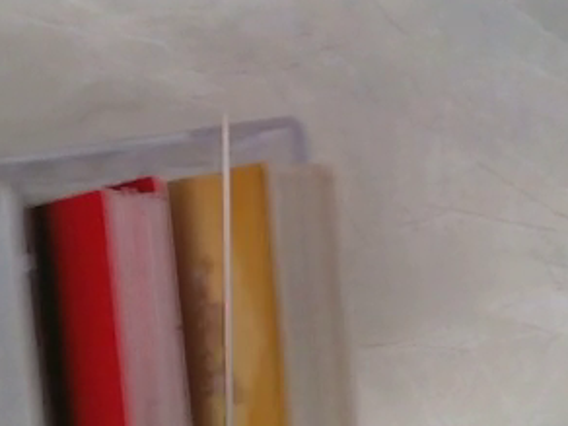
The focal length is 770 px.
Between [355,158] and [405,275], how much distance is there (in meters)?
0.038

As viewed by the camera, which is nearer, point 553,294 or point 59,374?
point 59,374

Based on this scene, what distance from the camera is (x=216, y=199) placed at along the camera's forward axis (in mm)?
161

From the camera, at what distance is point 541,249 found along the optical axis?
0.230 m

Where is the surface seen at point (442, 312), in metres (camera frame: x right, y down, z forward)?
(0.046, 0.030, 0.229)

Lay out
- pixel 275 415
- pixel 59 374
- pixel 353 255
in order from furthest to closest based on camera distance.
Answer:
pixel 353 255 > pixel 59 374 > pixel 275 415

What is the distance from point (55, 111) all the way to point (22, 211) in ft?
0.193

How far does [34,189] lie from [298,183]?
104 millimetres

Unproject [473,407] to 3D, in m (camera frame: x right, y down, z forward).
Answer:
(0.056, 0.058, 0.229)

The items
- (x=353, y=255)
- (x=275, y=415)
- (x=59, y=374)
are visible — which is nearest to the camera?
(x=275, y=415)

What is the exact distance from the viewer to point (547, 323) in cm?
23.0

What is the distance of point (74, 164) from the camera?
22.6 cm

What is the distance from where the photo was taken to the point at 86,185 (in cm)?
22.5

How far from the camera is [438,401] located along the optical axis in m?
0.228

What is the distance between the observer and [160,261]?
164 millimetres

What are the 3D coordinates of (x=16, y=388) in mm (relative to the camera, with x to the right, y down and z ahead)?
(-61, 40, 168)

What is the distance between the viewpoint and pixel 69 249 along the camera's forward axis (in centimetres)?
17.5

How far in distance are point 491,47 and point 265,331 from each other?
125 millimetres

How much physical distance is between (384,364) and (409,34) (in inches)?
3.84

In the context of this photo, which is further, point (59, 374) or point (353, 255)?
point (353, 255)

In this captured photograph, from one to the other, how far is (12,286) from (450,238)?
0.414ft

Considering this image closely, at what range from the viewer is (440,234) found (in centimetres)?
22.9
